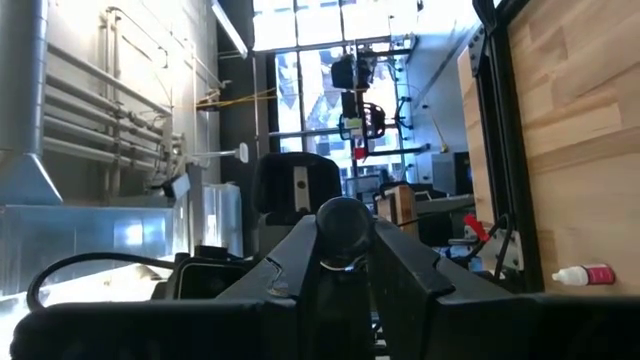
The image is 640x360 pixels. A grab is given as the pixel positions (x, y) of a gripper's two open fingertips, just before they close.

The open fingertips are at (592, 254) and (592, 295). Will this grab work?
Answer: Yes

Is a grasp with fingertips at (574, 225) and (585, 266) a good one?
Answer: No

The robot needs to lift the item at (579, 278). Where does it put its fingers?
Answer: [[586, 253], [600, 297]]

